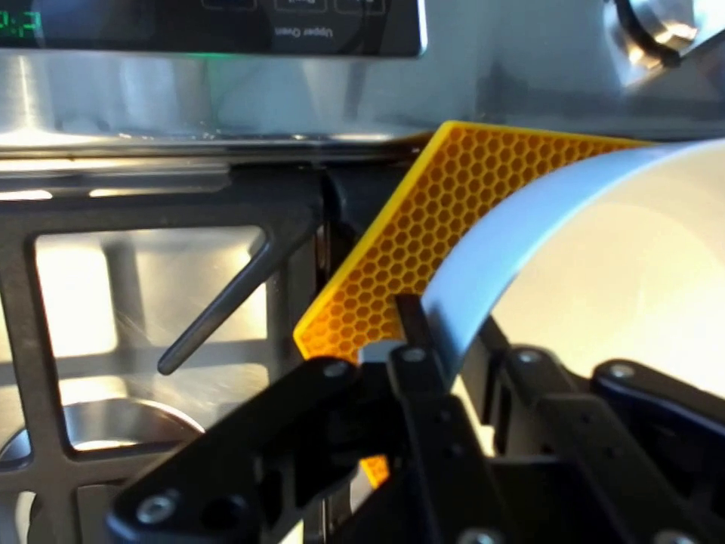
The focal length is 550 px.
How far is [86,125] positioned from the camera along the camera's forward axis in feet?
0.60

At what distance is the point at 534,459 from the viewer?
0.10 meters

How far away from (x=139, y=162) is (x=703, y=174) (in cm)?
17.9

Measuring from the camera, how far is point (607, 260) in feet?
0.64

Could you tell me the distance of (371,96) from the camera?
20.7 cm

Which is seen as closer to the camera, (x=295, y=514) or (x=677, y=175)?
(x=295, y=514)

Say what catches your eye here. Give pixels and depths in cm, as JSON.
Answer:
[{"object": "grates", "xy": [29, 340], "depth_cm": 18.5}, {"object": "orange honeycomb mat", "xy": [407, 250], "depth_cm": 19.7}]

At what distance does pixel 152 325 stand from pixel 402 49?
0.578 feet

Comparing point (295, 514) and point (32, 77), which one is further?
point (32, 77)

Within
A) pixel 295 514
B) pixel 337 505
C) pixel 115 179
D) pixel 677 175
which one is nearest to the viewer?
pixel 295 514

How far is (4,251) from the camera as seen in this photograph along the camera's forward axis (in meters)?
0.17

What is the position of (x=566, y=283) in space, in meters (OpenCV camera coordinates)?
(0.071, 0.004, 0.197)

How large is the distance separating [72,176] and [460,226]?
13.8 cm

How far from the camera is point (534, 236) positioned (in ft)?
0.44

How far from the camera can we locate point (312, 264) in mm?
212

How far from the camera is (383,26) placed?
0.694 feet

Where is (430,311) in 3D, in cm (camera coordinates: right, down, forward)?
(1.9, 1.1, 15.7)

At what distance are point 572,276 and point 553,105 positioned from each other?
0.244 ft
